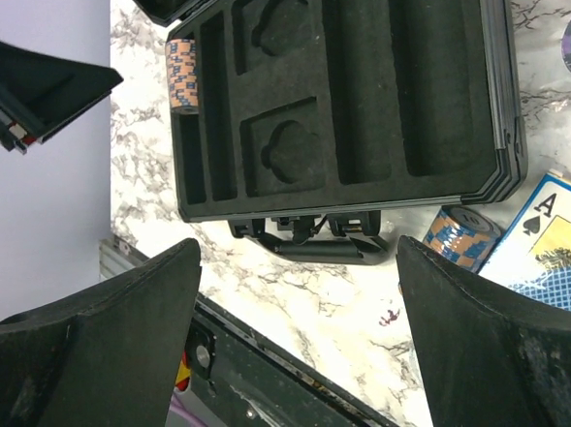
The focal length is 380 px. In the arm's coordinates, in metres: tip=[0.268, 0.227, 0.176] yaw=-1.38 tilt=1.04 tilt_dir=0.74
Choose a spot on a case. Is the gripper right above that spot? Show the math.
Case: pixel (359, 92)
Going straight down, the gripper lands at: (439, 219)
Offset right in the image ≈ -0.055 m
Offset up in the image ≈ 0.088 m
Image right, in the arm's axes = (cos(yaw), sin(yaw)) = (cos(-1.38), sin(-1.38)) = (0.190, -0.982)
Image up, in the arm's axes = (-sin(yaw), cos(yaw)) = (0.982, 0.190)
Move = offset right × image right + offset up × image up = -0.055 × (0.190, -0.982) + 0.088 × (0.982, 0.190) = (0.076, 0.071) m
New position = tip + move = (0.268, 0.227) + (0.076, 0.071) = (0.344, 0.298) m
Length of the move = √(0.076² + 0.071²) = 0.104 m
Lined up (within 0.02 m)? 0.104 ≥ 0.02, so no
